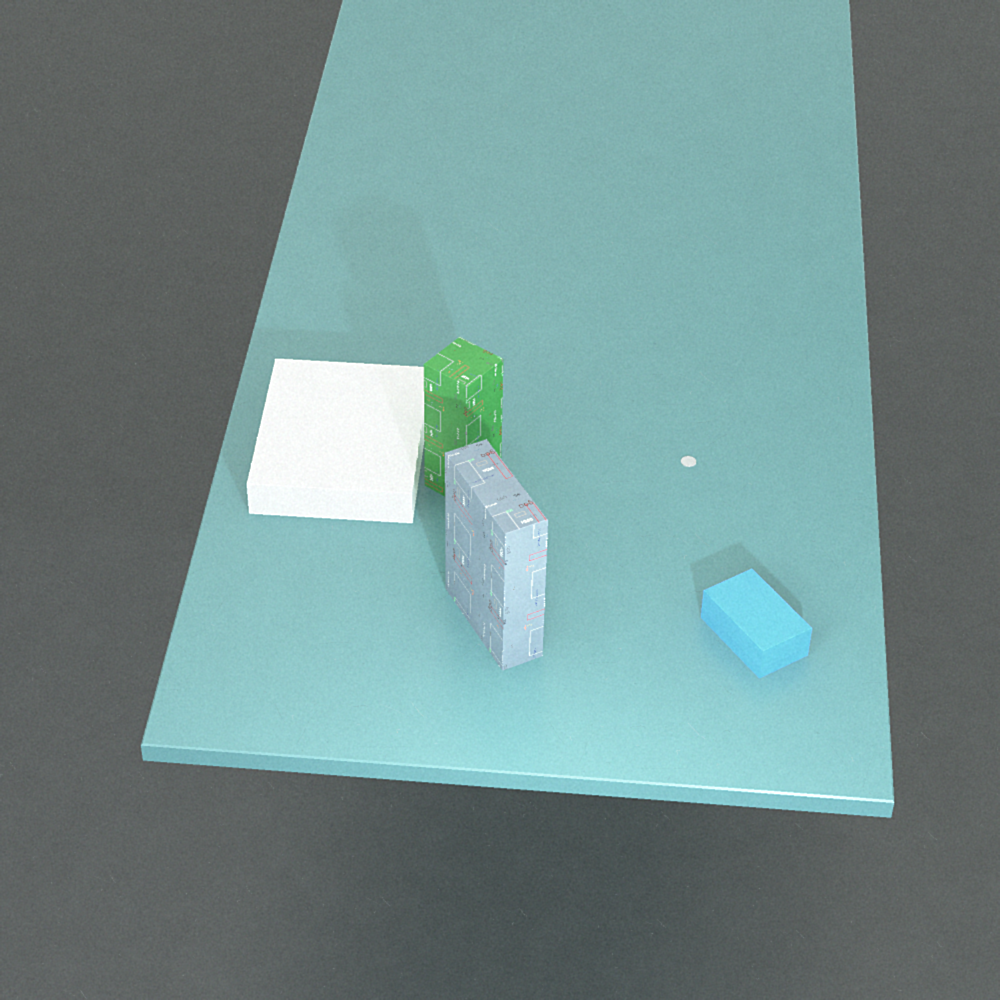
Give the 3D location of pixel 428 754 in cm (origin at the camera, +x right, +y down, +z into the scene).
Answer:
(-8.2, 29.3, 257.5)

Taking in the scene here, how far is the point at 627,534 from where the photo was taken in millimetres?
2852

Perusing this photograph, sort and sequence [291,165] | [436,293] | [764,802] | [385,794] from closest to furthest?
[764,802]
[436,293]
[385,794]
[291,165]

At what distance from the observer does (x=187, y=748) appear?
8.459 feet

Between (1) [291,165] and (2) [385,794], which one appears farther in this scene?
(1) [291,165]

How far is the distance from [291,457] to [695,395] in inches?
22.55

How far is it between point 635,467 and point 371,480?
358 millimetres

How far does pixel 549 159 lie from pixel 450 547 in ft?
3.195

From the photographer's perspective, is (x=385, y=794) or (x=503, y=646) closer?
(x=503, y=646)

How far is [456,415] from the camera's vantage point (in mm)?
2789

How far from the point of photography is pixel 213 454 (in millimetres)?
4341

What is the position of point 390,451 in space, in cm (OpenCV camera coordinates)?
(-14.1, -6.2, 288.4)

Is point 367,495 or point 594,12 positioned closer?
point 367,495

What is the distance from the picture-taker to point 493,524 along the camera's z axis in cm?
254.7

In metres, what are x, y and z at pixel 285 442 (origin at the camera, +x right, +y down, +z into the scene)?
(-0.277, -0.074, 2.894)

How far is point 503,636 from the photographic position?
263.4cm

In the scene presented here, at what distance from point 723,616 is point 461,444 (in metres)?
0.400

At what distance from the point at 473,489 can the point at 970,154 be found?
291.1cm

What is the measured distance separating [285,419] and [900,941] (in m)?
1.346

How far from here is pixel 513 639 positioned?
2646 millimetres

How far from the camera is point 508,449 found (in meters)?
2.970

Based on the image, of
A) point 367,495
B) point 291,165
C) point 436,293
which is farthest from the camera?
point 291,165

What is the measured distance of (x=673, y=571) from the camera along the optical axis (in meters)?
2.803
